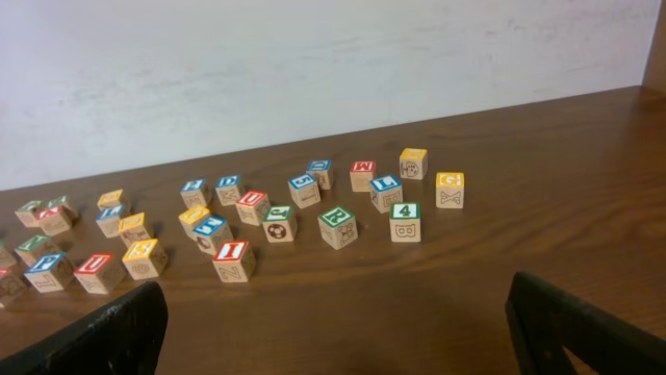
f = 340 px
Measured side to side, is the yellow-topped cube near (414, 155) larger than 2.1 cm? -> Yes
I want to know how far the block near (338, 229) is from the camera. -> 34.8 cm
